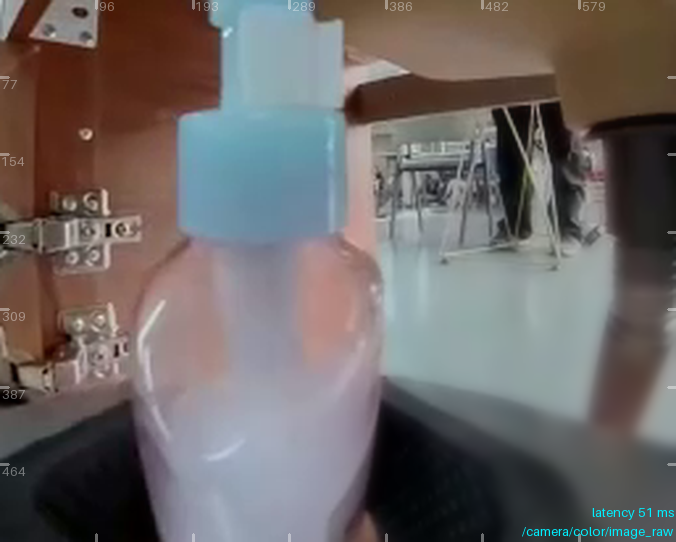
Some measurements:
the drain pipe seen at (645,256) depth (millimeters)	153
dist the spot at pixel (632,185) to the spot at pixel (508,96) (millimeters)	210
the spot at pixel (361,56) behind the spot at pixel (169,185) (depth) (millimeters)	159
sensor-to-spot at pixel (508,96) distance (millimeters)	320
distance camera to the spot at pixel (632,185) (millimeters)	148
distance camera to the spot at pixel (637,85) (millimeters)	128
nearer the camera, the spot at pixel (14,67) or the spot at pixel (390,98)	spot at pixel (14,67)
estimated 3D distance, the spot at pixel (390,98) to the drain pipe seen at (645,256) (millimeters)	320
